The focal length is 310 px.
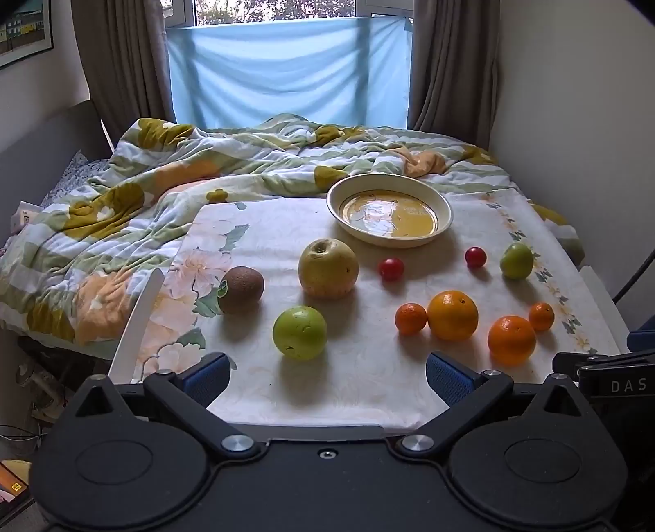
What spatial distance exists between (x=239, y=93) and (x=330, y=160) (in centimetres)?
79.6

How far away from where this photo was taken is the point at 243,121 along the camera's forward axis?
4.715ft

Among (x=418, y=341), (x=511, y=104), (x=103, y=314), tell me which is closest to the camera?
(x=418, y=341)

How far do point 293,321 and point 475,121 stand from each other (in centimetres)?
157.7

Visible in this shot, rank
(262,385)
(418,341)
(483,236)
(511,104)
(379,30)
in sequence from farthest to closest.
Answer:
(379,30) → (511,104) → (483,236) → (418,341) → (262,385)

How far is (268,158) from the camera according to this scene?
38.28 inches

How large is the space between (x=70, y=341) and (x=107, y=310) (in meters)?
0.208

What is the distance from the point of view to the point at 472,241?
43.4 cm

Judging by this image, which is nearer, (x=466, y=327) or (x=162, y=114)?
(x=466, y=327)

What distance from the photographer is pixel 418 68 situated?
115.6 cm

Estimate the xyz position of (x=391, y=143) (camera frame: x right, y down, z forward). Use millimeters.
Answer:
(245, -550, 1065)

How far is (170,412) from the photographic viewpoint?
0.231 ft

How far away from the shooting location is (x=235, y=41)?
3.662 ft

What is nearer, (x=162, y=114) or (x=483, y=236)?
(x=483, y=236)

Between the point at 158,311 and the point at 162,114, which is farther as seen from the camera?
the point at 162,114

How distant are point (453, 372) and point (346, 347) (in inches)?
8.07

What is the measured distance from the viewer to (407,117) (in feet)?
4.836

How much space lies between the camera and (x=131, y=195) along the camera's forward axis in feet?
2.733

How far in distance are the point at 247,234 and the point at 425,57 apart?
133.4 cm

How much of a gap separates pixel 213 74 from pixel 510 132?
4.923 feet

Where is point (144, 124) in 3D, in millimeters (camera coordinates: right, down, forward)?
(-732, -644, 928)

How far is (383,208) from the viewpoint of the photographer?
481mm

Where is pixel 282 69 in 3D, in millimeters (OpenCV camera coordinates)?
(-232, -1105, 1261)
